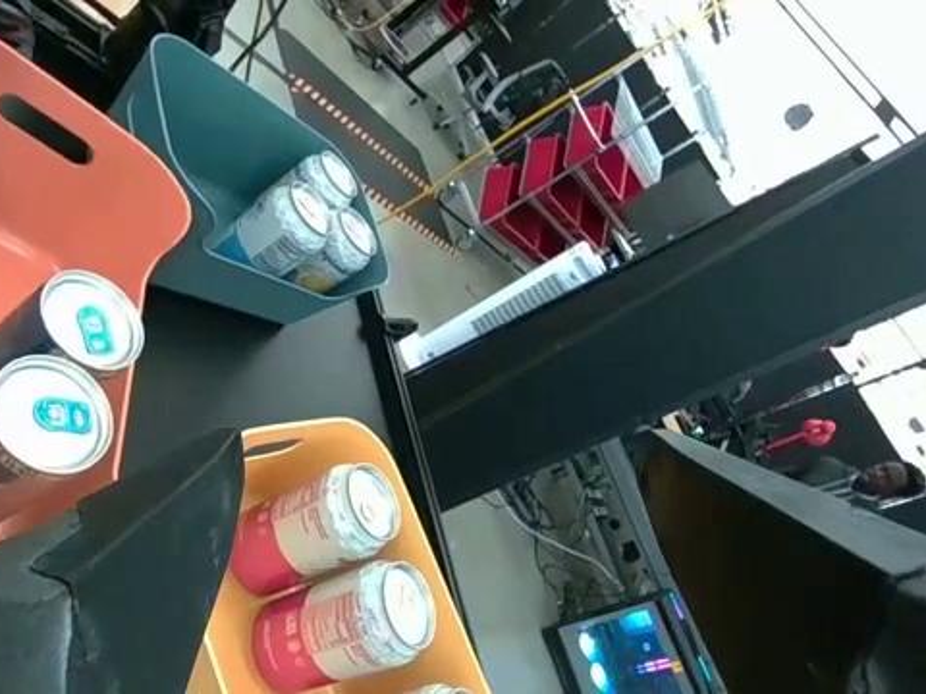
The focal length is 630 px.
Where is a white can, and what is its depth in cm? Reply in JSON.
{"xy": [323, 527], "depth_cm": 40.7}
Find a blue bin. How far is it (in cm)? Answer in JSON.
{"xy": [211, 126], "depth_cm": 59.5}
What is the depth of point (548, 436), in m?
1.619
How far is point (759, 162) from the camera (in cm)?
363.9
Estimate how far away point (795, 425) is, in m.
3.111
